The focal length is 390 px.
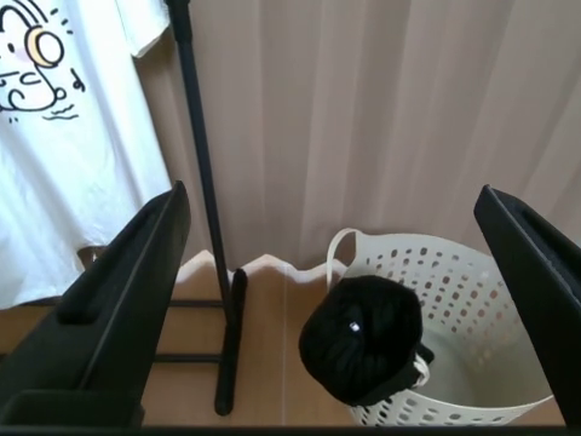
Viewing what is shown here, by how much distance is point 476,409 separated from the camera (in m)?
0.57

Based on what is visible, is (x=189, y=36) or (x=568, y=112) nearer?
(x=189, y=36)

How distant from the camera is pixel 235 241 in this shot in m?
1.09

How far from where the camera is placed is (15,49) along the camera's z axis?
577 mm

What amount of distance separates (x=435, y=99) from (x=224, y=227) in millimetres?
603

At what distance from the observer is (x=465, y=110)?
2.626 ft

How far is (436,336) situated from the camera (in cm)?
96.6

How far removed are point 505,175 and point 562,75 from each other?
243mm

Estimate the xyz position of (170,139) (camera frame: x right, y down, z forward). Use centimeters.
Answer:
(-27.3, -17.8, 89.6)

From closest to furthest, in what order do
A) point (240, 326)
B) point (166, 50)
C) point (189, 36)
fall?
1. point (189, 36)
2. point (166, 50)
3. point (240, 326)

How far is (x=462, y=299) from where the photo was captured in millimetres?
874

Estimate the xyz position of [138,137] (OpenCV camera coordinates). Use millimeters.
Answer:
(-279, -149, 726)

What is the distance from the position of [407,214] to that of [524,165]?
29.4cm

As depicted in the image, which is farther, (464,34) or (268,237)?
(268,237)

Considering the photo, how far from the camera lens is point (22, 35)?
0.57 m

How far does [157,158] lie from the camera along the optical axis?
0.79 m

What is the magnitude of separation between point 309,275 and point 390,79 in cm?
60.1

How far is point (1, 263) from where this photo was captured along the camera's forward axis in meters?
0.69

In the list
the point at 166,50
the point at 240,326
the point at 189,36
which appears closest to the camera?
the point at 189,36

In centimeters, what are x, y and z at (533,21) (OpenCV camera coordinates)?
(43.7, -35.5, 67.9)

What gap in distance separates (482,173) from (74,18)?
859 mm

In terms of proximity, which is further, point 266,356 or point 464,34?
point 266,356

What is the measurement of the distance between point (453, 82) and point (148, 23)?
57.1 cm
